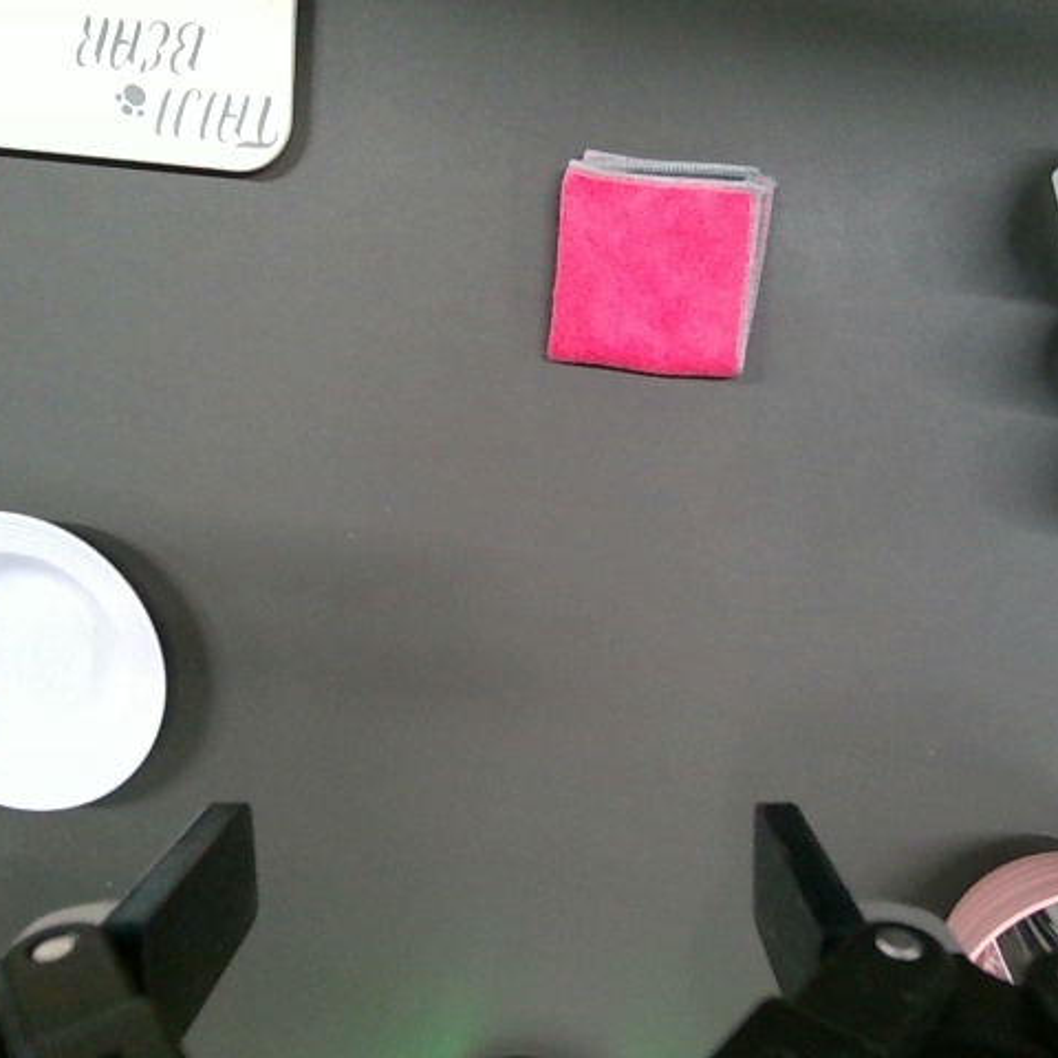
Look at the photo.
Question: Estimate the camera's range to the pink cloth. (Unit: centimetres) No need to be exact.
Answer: Somewhere near 51 cm.

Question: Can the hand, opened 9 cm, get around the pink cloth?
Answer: no

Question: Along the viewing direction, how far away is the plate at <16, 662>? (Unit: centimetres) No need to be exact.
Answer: 62 cm, roughly.

